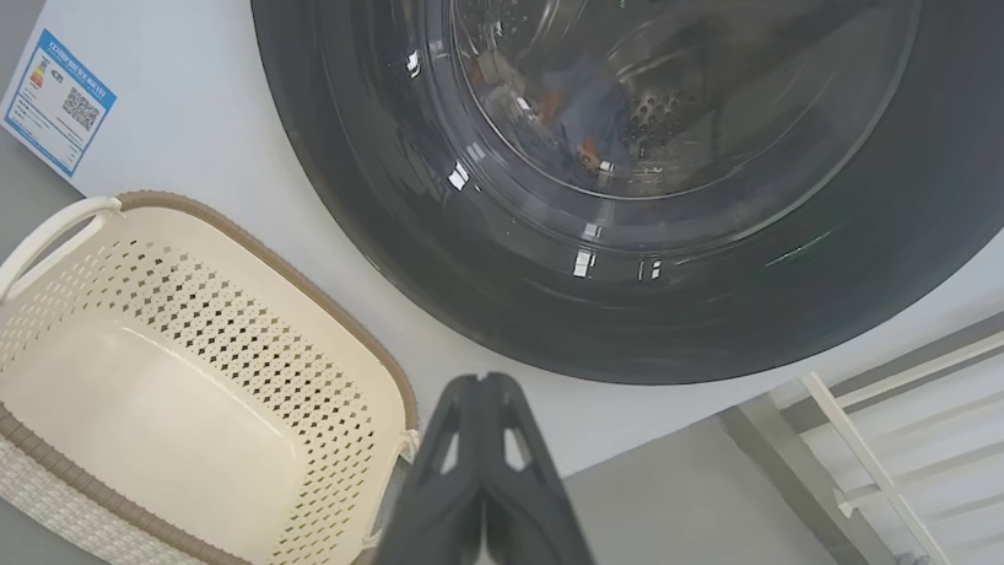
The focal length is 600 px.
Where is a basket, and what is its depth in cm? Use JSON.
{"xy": [190, 412], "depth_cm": 51.7}
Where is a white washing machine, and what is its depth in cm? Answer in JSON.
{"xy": [660, 117], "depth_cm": 41.4}
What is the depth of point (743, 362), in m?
0.43
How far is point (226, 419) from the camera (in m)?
0.54
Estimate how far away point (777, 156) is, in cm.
39.1
